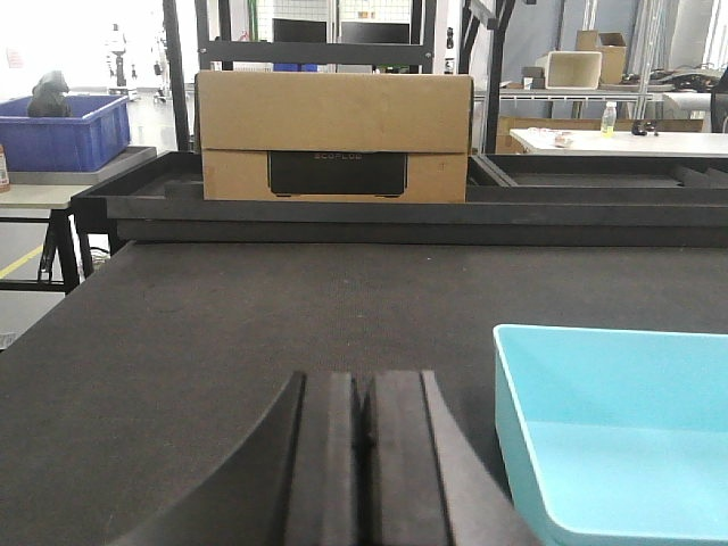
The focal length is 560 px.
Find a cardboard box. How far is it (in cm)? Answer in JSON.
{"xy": [284, 135], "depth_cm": 97.6}
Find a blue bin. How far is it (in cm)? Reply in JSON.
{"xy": [612, 415], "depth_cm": 54.6}
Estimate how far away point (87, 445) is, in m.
0.515
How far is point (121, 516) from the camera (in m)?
0.438
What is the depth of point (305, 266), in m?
0.914
